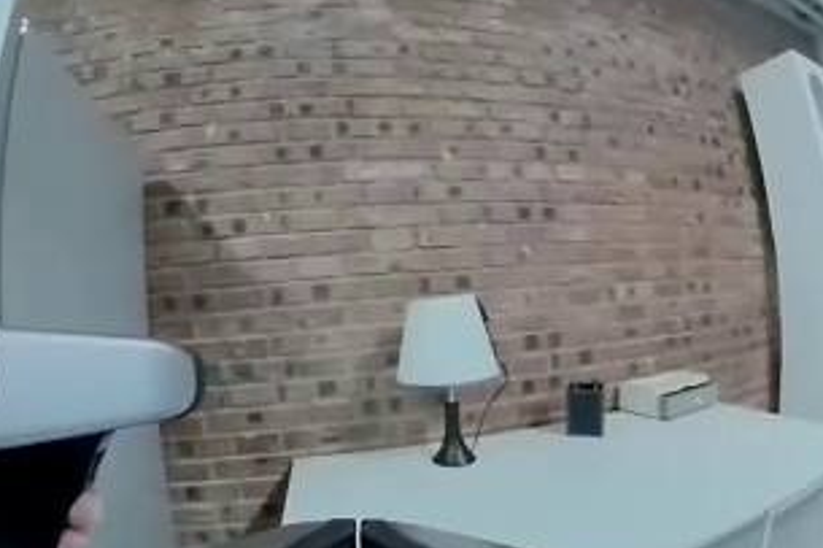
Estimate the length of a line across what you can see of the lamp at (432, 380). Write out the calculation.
Real size ≈ 17.3 cm
Edge pixels: (400, 380), (489, 380)
Size in pixels = 489 - 400 = 89 px
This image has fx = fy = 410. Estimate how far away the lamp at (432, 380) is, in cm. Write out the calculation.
Distance from the camera = focal length × real size / size in pixels = 410 × 17.3 / 89 = 79.7 cm
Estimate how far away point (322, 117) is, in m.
0.954
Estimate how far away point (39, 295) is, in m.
0.427
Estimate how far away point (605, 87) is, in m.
1.088
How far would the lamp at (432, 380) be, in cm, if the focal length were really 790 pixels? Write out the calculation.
Distance from the camera = focal length × real size / size in pixels = 790 × 17.3 / 89 = 153.6 cm
